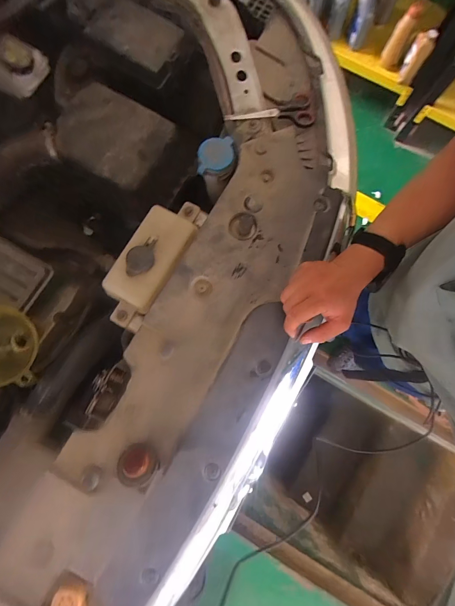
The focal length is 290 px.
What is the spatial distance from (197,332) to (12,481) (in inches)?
14.06

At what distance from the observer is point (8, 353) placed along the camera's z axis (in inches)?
21.26

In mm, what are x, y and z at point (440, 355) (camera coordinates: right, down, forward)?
(194, 48, 253)

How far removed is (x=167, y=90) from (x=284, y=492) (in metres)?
2.153

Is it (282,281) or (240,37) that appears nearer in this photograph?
(282,281)

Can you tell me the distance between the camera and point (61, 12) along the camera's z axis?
2.124ft

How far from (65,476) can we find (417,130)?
1911 millimetres

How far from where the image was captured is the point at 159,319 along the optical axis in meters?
0.435

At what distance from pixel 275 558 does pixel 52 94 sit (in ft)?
6.077

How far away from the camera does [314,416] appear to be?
6.852ft

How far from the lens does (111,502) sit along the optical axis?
390 millimetres

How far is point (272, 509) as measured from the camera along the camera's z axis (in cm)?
149.7

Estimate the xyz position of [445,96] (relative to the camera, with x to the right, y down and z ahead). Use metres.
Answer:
(0.950, -0.896, 1.239)

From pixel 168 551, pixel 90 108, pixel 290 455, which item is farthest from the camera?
pixel 290 455

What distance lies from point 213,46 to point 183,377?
1.848ft

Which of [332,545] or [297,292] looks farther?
[332,545]

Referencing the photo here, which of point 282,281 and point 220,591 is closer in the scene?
point 282,281

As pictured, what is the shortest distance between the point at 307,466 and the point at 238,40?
2240 mm

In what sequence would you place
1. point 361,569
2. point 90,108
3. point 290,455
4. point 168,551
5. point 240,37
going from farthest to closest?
point 290,455 > point 361,569 > point 90,108 > point 240,37 > point 168,551

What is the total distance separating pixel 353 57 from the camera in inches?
52.84

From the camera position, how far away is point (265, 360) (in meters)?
0.416

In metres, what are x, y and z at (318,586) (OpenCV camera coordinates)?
(0.395, 1.232, 1.200)

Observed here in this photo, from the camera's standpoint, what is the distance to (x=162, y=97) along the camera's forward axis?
0.640 metres
